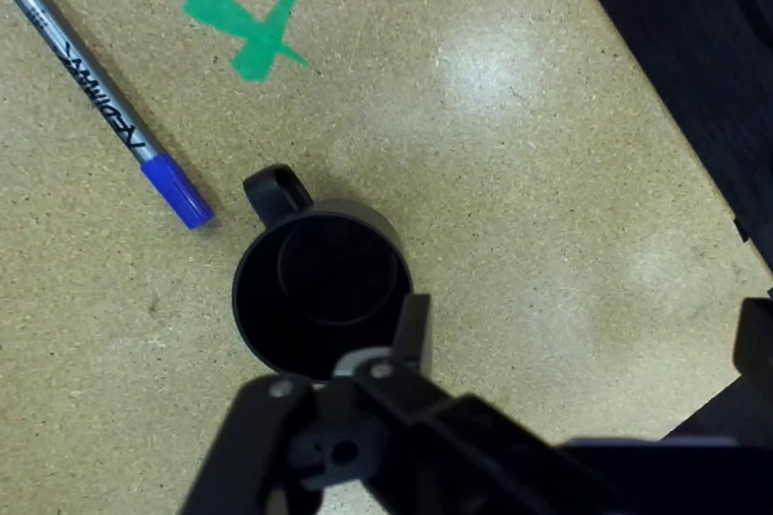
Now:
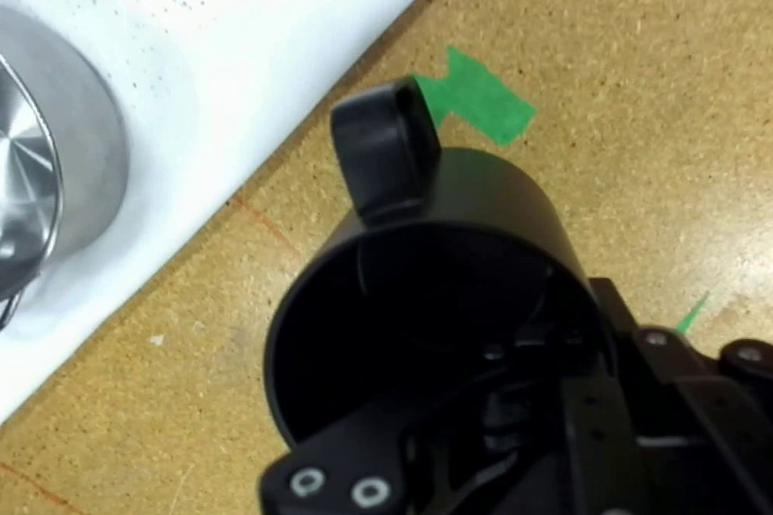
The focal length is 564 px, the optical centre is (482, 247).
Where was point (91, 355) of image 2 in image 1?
out of view
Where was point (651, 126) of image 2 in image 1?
out of view
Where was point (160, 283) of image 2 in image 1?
out of view
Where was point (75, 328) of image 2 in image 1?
out of view
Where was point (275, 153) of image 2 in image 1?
out of view
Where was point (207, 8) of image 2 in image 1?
out of view
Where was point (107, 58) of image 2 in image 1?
out of view
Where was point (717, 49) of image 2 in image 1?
out of view
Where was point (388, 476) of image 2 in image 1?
on the gripper
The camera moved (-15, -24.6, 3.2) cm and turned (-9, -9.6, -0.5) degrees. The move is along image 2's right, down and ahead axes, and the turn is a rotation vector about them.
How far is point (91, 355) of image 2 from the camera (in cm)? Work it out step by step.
In image 1: out of view, so can't triangulate
Estimated depth ≈ 28.9 cm
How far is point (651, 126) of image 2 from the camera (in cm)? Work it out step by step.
In image 1: out of view, so can't triangulate
Estimated depth ≈ 24.8 cm
